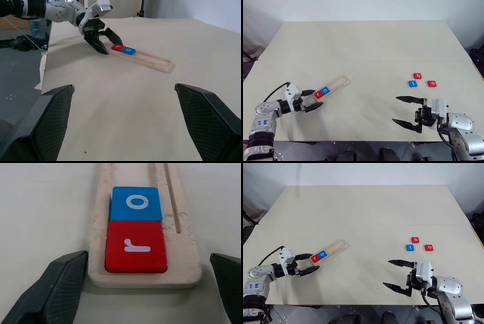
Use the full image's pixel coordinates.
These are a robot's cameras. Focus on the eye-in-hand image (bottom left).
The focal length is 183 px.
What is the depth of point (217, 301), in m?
0.096
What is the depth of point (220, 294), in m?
0.086
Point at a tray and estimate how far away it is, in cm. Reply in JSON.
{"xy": [128, 163], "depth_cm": 14.8}
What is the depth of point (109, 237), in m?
0.095
